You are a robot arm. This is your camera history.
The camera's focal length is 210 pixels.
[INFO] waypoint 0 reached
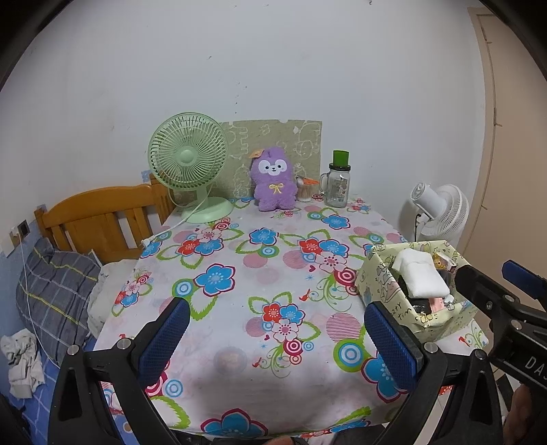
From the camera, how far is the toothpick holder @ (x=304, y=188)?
70.1 cm
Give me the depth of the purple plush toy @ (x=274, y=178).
63.8 cm
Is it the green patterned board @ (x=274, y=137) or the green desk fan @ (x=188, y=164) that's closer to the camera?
the green desk fan
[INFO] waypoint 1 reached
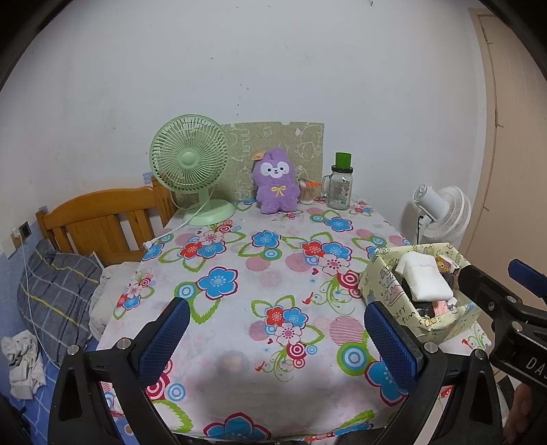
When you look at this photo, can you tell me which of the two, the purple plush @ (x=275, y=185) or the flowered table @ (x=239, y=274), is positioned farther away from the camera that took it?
the purple plush
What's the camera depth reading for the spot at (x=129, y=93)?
49.0 cm
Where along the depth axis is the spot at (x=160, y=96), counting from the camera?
53.0 cm
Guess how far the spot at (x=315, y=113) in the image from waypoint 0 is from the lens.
64.5 cm
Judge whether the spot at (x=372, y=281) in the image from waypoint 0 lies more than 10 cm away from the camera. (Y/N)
Y
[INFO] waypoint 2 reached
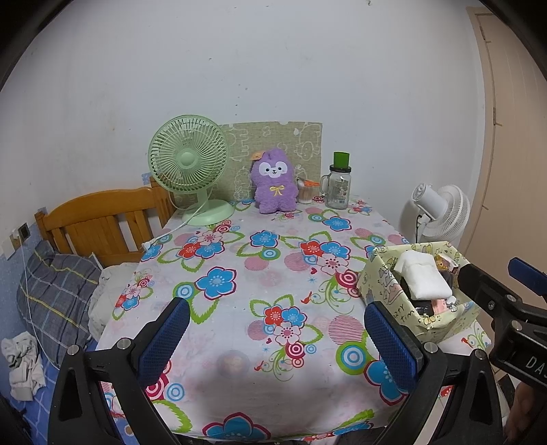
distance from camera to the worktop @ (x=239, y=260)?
45.8 cm
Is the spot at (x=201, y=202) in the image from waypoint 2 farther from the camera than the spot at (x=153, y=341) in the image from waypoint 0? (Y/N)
Y
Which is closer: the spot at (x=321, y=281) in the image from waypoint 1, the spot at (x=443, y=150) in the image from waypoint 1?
the spot at (x=321, y=281) in the image from waypoint 1
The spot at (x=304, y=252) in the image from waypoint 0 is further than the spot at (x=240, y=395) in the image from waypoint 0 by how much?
26.0 cm
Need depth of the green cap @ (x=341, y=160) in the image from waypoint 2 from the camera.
61.0 cm
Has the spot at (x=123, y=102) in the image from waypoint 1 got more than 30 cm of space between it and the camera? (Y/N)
Y
